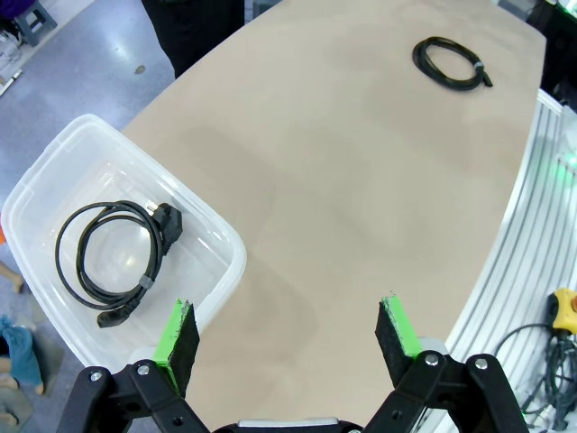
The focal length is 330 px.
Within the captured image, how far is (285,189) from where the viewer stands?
45.3 cm

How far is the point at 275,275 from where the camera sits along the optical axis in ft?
1.34

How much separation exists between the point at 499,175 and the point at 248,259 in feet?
1.37

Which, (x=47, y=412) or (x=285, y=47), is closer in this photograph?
(x=285, y=47)

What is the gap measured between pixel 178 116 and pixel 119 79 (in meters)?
1.69

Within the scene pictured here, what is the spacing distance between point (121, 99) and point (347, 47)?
163.3cm

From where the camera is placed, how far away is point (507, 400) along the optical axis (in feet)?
0.22

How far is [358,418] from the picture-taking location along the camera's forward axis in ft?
1.12

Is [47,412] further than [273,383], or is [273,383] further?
[47,412]

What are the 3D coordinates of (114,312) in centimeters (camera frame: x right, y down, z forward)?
(-21.2, 11.0, 35.0)

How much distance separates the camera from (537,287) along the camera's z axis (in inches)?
20.75

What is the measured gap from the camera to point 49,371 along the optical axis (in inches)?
45.57

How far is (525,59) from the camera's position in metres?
0.56

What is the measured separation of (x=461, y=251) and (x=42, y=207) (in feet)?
2.00

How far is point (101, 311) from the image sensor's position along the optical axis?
377mm

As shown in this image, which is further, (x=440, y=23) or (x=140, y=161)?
(x=440, y=23)

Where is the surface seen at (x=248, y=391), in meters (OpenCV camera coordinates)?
(-0.047, 0.204, 0.357)
